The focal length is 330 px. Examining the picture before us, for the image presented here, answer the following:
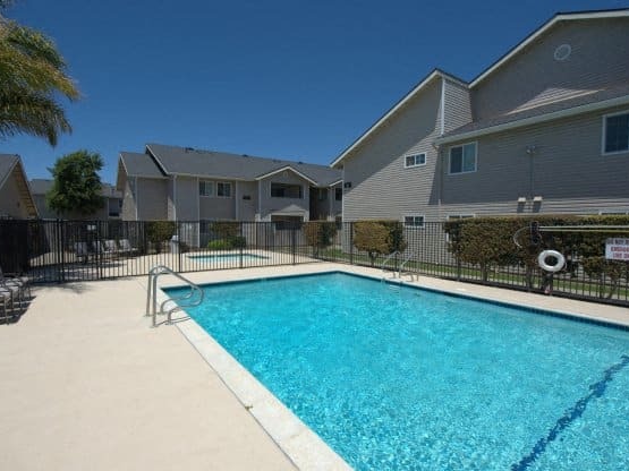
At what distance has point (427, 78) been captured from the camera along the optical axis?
16027 mm

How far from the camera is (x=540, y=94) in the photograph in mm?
14329

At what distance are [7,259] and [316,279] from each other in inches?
388

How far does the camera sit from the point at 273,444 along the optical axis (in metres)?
2.80

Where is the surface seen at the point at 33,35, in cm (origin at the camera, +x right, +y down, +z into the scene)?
(-794, -565, 905)

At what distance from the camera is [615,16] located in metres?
12.0

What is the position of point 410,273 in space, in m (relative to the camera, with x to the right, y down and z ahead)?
(3.60, 1.42, 12.80)

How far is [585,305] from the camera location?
8460 mm

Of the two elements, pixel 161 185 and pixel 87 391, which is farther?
pixel 161 185

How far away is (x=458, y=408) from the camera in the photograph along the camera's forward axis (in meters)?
4.29

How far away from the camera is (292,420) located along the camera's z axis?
3163 mm

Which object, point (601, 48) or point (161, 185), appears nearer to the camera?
point (601, 48)

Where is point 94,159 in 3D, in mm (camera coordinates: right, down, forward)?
(-21050, -7324, 30938)

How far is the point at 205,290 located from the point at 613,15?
1674 centimetres

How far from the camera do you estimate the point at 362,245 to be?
51.7 feet

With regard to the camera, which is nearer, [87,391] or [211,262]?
[87,391]

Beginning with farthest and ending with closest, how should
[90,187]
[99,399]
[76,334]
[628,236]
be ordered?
1. [90,187]
2. [628,236]
3. [76,334]
4. [99,399]

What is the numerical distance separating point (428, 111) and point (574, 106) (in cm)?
628

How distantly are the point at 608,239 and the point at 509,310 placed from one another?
2820 millimetres

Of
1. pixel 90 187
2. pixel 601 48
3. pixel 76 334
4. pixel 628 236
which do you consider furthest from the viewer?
pixel 90 187

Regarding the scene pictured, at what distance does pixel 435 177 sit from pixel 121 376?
49.2 feet

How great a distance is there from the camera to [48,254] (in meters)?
19.4

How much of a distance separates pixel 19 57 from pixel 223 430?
32.2ft
